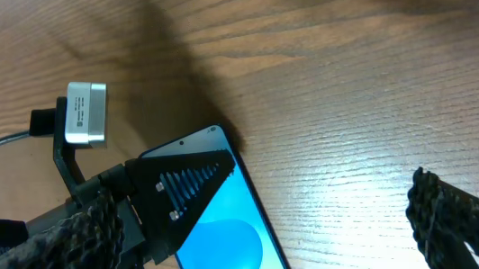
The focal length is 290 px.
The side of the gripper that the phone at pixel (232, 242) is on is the left.
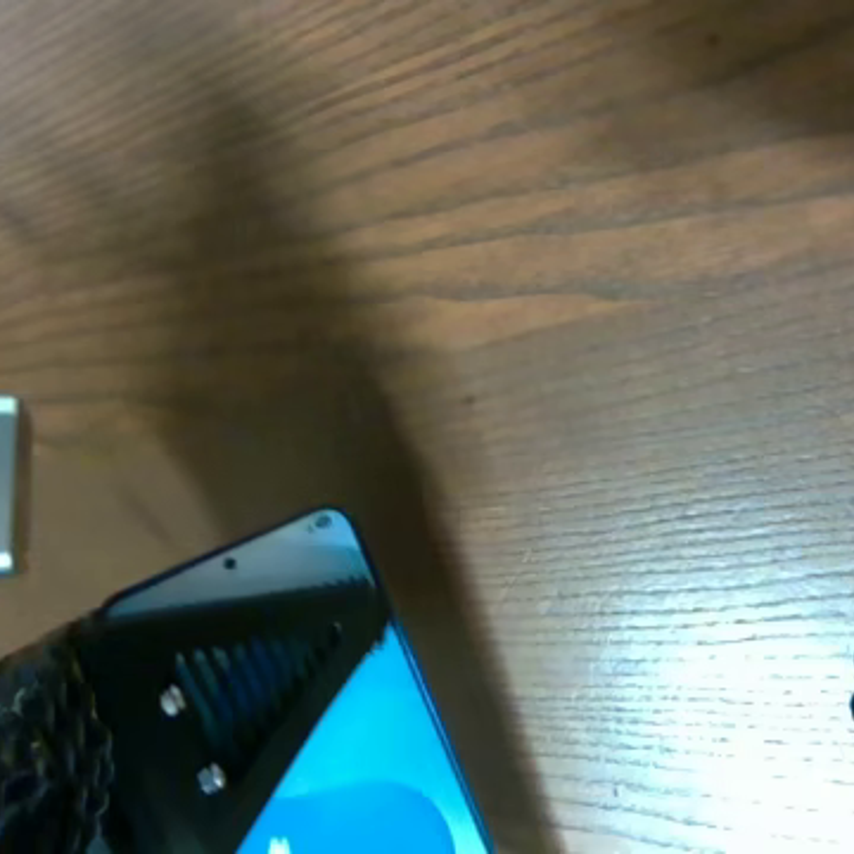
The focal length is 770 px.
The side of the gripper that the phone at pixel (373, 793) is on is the left.
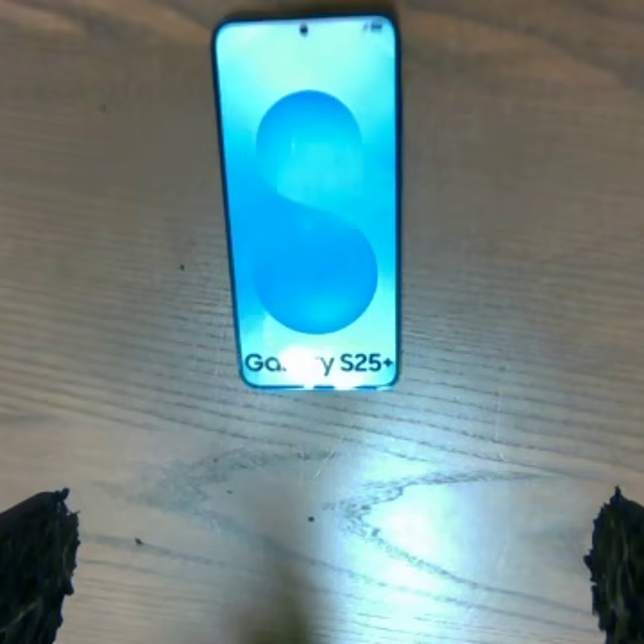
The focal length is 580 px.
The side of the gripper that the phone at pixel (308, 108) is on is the left.
